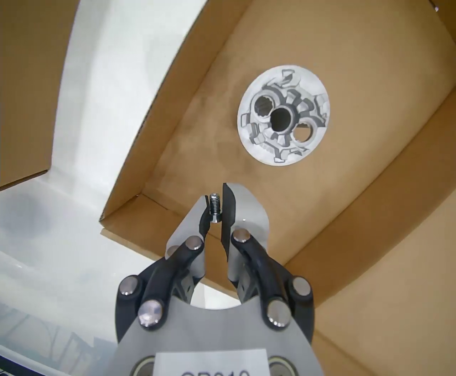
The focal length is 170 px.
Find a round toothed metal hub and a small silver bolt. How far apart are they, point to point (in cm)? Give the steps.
Round toothed metal hub: pixel (283, 115), depth ≈ 10.6 cm
Small silver bolt: pixel (213, 207), depth ≈ 11.8 cm
Difference across the image ≈ 7.4 cm
Depth difference = 11.8 − 10.6 = 1.2 cm
Straight-line distance = √(difference across the image² + depth difference²) = √(7.4² + 1.2²) = 7.5 cm
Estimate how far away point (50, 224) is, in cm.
20.7
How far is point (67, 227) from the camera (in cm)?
20.9
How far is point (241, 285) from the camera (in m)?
0.089
